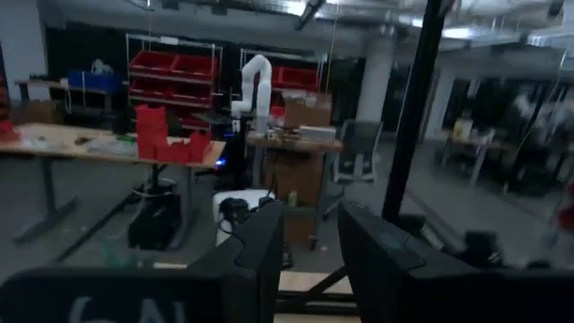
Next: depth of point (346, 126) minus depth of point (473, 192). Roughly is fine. -1.4 m
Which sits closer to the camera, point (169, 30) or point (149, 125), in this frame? point (149, 125)
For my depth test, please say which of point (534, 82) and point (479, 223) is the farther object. point (534, 82)
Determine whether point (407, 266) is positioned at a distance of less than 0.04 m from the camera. no
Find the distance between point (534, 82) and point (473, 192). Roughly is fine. 1.9 m
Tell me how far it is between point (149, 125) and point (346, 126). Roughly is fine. 2.0 m
